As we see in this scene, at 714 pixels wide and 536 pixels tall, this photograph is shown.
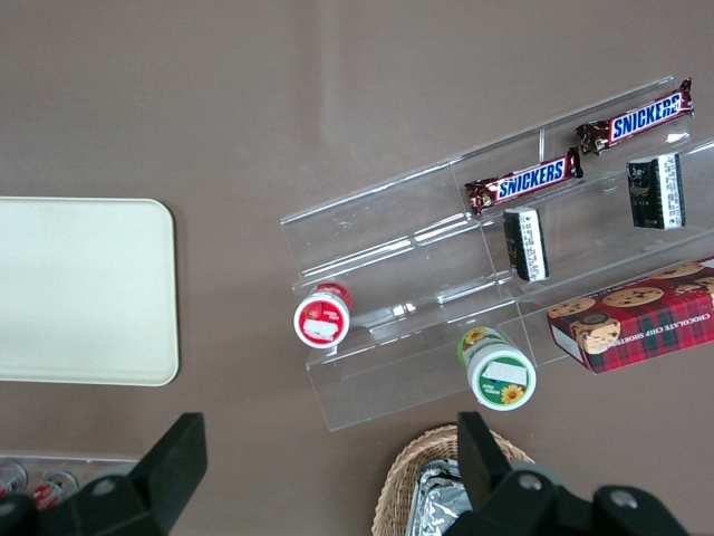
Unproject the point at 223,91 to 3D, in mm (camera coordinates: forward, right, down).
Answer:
(555, -175, -217)

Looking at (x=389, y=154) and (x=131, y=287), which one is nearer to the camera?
(x=389, y=154)

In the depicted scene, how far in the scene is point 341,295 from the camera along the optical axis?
451 mm

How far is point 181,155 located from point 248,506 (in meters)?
0.494

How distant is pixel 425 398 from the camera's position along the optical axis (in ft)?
1.583

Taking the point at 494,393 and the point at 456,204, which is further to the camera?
the point at 456,204

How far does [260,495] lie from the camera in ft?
2.072

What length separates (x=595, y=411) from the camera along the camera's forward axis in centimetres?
58.5

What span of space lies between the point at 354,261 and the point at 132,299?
30.7cm

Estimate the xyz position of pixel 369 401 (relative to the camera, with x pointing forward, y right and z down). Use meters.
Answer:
(0.493, 0.007, 0.152)

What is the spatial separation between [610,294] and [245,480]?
0.530m

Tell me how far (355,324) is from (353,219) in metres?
0.136

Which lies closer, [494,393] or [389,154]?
[494,393]

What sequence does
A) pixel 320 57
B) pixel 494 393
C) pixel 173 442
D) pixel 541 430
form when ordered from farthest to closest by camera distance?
1. pixel 541 430
2. pixel 320 57
3. pixel 494 393
4. pixel 173 442

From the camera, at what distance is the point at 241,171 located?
56.7 centimetres

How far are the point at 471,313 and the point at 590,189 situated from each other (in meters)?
0.215

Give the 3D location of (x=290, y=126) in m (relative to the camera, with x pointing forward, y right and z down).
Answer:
(0.555, -0.092, -0.173)

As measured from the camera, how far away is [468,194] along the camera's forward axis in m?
0.512

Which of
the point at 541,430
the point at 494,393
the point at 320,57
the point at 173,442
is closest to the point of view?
the point at 173,442

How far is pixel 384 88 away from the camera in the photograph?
1.779 feet

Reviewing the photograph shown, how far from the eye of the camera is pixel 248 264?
0.584 m

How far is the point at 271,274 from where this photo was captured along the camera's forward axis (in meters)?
0.583

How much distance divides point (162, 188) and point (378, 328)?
13.21 inches
